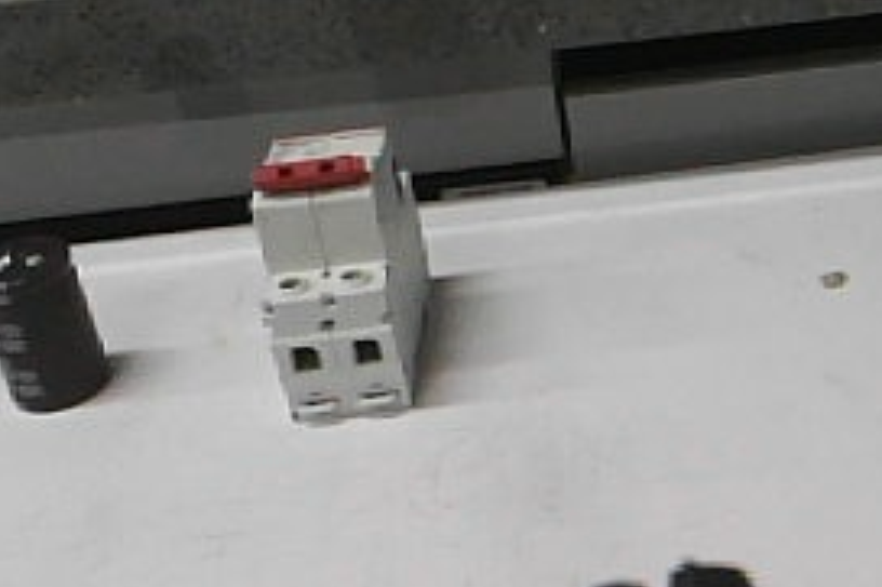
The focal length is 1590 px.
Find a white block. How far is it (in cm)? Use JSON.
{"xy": [348, 280], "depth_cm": 45.3}
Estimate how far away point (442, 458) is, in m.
0.443
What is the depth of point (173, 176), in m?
0.574
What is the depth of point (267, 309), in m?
0.447
